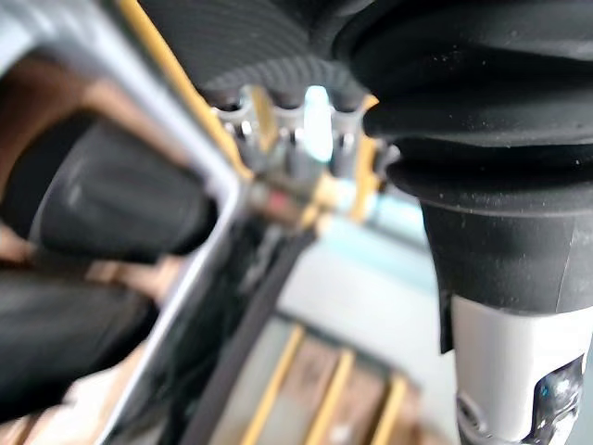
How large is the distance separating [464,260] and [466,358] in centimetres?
3.4

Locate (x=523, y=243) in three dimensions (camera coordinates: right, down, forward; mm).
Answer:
(48, 3, 63)

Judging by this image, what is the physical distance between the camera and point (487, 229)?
0.217 feet

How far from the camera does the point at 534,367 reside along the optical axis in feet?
0.239

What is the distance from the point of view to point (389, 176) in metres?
0.082

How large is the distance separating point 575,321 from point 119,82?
0.338 metres

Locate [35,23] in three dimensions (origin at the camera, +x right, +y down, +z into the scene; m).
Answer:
(-0.187, -0.144, 0.189)

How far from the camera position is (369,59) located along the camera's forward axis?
0.220ft

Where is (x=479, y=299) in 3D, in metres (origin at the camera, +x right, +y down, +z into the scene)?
(0.045, 0.018, 0.073)

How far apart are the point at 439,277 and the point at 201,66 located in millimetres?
97

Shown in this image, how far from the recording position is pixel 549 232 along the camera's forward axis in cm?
6.0

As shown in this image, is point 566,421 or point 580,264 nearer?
point 580,264

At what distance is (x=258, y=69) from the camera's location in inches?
3.47

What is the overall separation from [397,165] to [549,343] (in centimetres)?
5.8

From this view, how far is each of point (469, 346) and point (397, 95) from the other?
7.1 cm

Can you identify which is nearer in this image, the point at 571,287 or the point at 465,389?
the point at 571,287

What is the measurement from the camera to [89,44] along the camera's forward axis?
229 millimetres

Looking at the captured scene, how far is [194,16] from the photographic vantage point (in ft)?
0.235

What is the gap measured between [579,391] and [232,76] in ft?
0.474

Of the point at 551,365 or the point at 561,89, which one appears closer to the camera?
the point at 561,89

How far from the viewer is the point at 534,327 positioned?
68 mm
